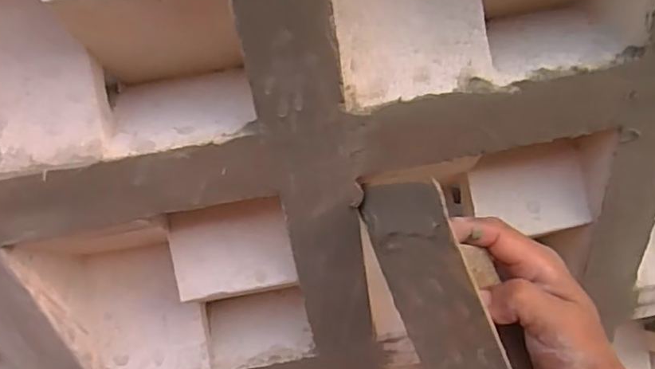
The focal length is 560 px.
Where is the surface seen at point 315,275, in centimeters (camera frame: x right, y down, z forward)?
(-0.8, 5.9, 36.3)

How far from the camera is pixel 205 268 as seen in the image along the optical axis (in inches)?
14.66

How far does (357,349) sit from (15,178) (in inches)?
10.04

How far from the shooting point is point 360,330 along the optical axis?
15.98 inches

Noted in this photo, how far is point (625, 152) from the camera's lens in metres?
0.336

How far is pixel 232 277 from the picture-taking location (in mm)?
372

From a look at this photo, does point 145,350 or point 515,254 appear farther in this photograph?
point 145,350

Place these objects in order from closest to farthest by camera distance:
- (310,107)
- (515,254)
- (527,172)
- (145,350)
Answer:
(310,107), (515,254), (527,172), (145,350)

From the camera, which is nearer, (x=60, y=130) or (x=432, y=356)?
(x=60, y=130)

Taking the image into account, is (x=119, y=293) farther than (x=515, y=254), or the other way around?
(x=119, y=293)

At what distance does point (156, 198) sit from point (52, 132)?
0.061 metres

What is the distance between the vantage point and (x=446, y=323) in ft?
1.041

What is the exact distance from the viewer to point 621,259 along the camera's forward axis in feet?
1.282

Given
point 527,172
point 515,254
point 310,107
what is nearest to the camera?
point 310,107

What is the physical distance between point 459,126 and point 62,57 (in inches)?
8.17

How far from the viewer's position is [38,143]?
29.3cm

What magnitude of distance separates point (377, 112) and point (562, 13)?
0.139 meters

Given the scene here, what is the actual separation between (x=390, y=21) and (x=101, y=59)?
153 mm

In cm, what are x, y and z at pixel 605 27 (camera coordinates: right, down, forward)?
(15.8, -8.9, 32.1)

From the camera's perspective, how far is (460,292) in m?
0.295

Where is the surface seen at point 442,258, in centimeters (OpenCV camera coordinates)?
(6.2, 4.0, 29.6)

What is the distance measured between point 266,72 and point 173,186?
3.35 inches

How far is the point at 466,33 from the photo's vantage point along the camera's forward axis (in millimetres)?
297
